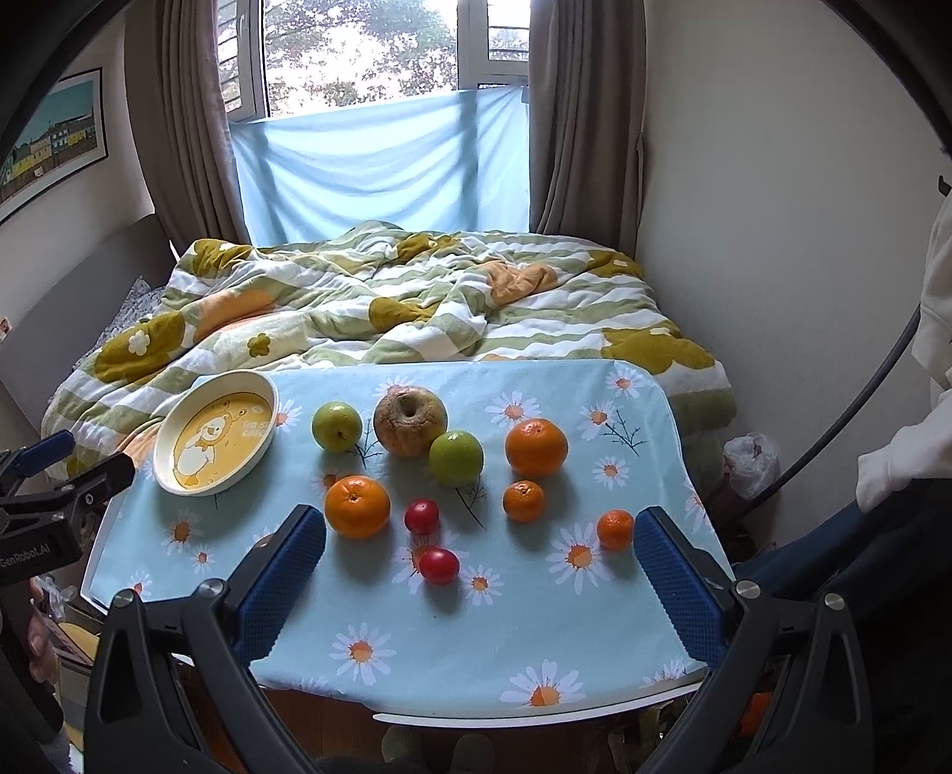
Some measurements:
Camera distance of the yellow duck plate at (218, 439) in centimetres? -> 37.9 centimeters
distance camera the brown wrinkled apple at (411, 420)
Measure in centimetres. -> 33.8 centimeters
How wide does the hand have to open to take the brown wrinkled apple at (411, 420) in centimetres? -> 6.6 centimeters
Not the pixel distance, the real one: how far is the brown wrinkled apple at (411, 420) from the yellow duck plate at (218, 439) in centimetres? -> 27.3 centimeters
